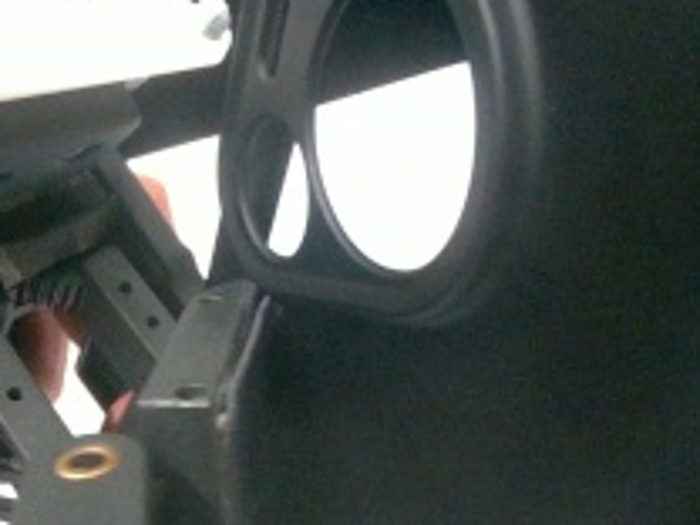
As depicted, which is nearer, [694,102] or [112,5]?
[694,102]

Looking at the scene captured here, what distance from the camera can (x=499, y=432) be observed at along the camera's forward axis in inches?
2.78

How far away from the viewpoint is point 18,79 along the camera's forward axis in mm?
114

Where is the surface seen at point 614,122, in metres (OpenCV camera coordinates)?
(0.020, -0.010, 0.056)

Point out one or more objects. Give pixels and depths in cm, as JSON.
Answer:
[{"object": "case", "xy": [651, 318], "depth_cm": 6.0}]

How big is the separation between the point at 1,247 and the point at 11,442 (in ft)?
0.134

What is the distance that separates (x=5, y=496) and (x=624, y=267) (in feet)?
0.413

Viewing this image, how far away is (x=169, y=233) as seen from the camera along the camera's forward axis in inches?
7.03

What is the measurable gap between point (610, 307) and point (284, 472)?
61 mm

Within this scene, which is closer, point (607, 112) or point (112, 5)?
point (607, 112)

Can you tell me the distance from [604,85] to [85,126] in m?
0.114

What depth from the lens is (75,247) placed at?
0.542 ft

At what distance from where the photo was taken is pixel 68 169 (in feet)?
0.524

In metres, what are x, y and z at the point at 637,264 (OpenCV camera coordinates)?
(0.023, 0.000, 0.059)

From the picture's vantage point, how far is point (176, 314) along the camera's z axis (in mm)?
175

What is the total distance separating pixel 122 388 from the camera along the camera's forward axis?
0.173 metres

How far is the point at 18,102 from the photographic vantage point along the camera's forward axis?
13.4cm
